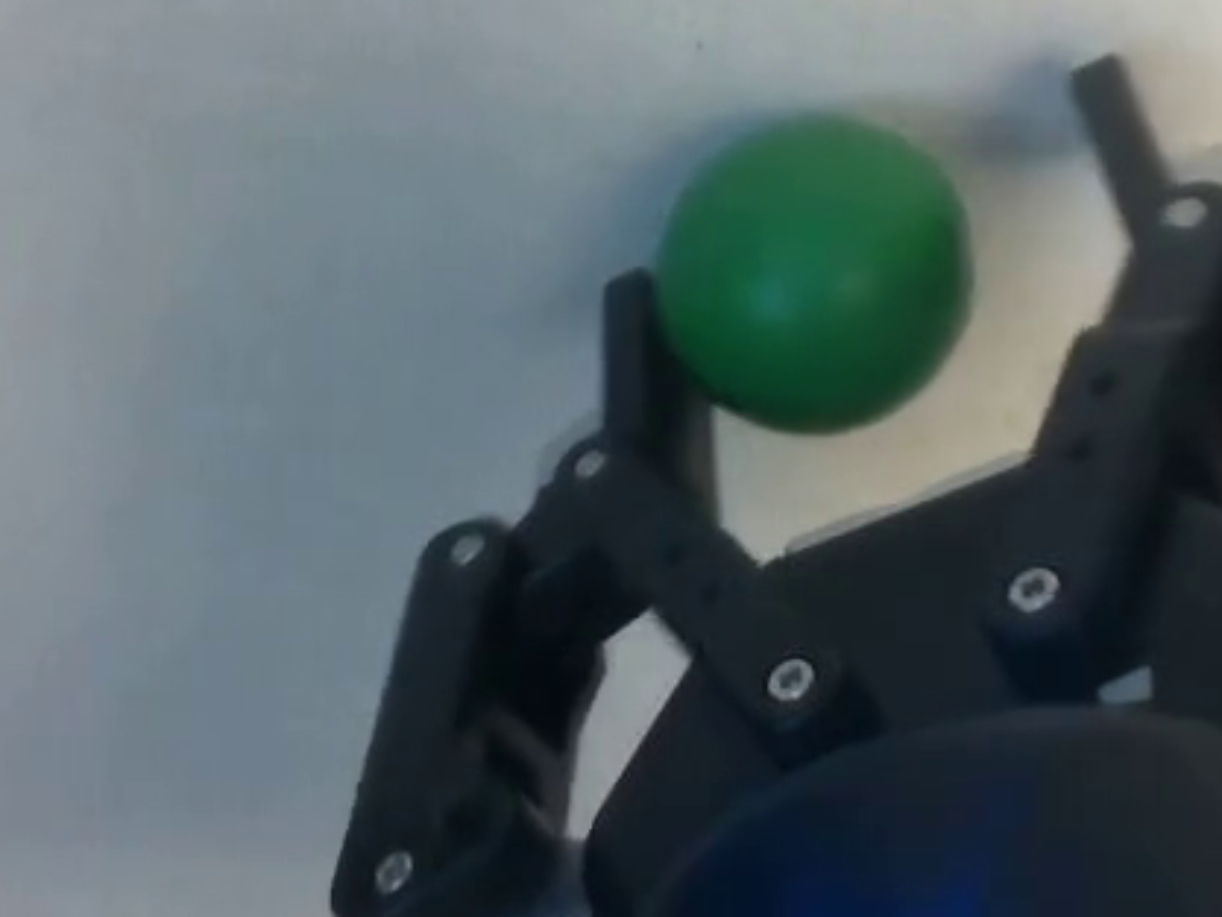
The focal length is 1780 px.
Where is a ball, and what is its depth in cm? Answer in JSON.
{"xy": [813, 276], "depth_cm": 22.0}
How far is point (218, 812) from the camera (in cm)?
35.9
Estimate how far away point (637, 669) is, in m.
0.330
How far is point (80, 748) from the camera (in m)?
0.348
